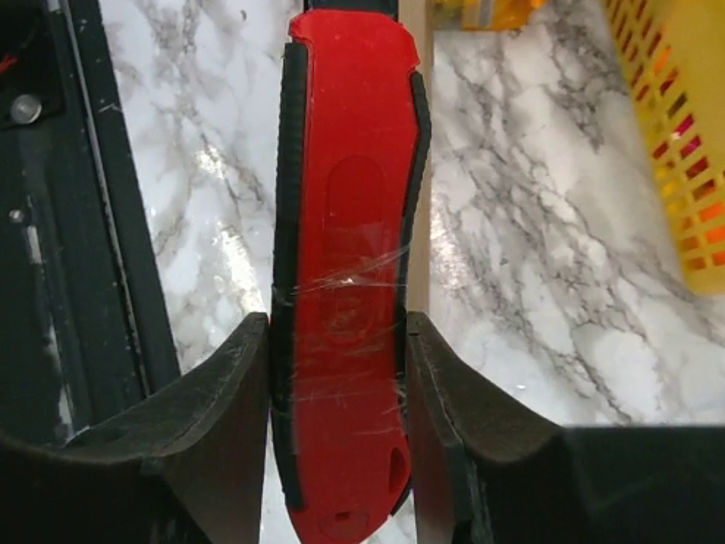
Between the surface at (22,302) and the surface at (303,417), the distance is 454 mm.
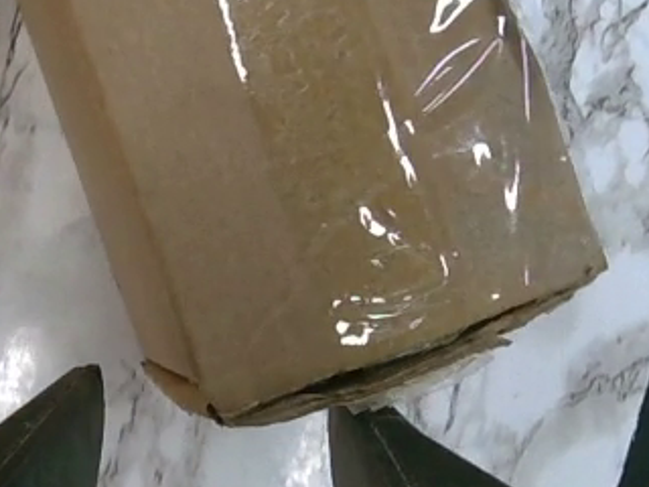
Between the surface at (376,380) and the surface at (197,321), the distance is 28 mm.
